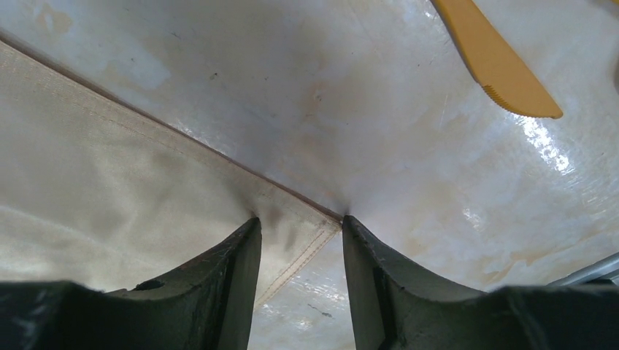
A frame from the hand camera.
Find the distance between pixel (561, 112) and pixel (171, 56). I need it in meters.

0.14 meters

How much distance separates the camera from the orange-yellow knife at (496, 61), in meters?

0.11 meters

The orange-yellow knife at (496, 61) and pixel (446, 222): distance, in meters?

0.08 meters

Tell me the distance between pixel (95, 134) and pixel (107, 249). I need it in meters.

0.07 meters

